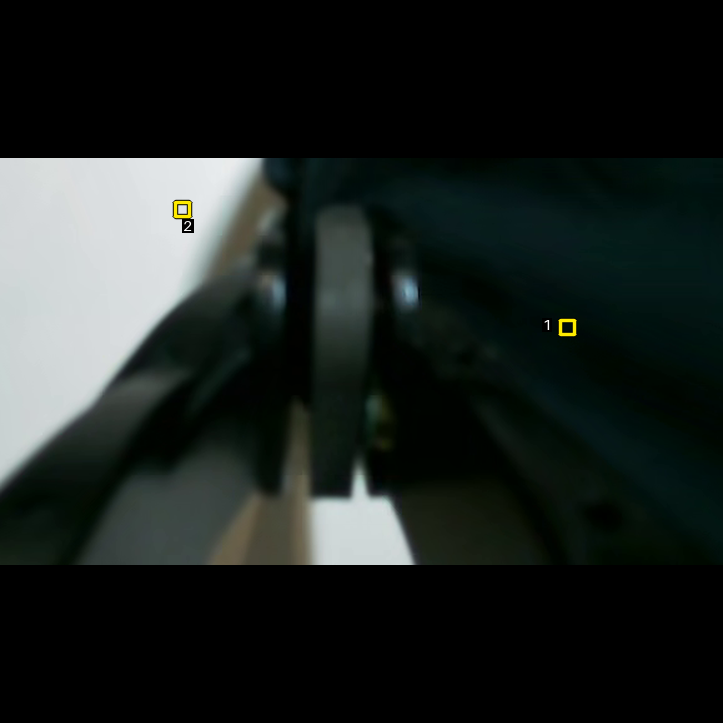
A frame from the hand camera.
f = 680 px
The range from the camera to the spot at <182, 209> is 14.5 cm.
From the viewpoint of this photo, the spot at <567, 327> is 15.5 cm away.
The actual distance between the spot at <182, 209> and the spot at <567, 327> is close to 8.9 cm.
